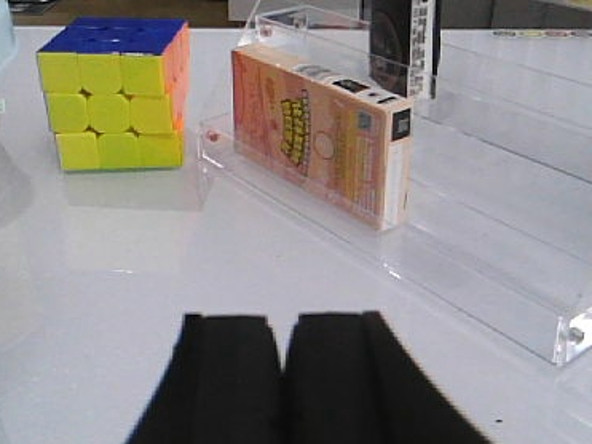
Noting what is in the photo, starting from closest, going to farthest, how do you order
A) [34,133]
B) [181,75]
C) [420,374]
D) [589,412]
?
[420,374], [589,412], [181,75], [34,133]

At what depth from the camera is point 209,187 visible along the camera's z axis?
0.55 m

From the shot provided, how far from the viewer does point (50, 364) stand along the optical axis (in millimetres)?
391

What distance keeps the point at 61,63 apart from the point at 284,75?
0.16 meters

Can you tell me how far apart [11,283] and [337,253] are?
0.19m

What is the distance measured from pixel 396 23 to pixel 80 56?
216mm

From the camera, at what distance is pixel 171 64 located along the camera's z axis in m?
0.55

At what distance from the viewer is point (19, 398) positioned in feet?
1.22

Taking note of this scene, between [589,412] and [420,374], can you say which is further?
[589,412]

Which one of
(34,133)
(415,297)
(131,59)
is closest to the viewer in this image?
(415,297)

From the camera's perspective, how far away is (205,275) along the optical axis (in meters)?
0.46

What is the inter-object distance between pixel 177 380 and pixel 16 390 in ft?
1.02

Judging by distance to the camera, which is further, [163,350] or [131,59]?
[131,59]

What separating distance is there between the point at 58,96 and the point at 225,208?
144 mm

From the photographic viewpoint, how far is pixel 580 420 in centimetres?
36.4

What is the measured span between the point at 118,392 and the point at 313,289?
12.5cm

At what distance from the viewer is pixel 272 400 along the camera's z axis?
0.09 meters

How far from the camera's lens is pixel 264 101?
1.757ft

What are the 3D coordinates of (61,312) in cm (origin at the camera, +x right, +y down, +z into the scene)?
(-12.7, 4.9, 42.7)

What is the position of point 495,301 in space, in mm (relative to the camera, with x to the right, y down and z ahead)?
(109, 43, 442)

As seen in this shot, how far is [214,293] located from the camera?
0.45 metres

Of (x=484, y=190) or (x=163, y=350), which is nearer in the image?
(x=163, y=350)

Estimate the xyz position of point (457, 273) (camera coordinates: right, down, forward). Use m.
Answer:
(0.093, 0.030, 0.463)
